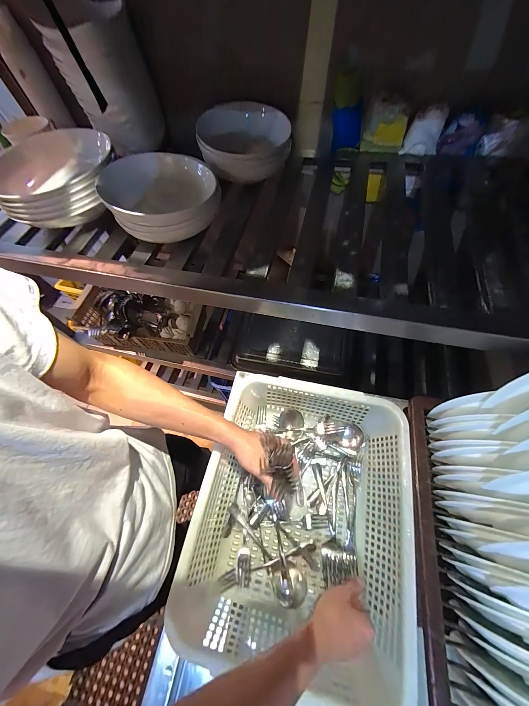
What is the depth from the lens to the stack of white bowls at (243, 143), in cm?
54.4
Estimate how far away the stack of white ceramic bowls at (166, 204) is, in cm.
48.0
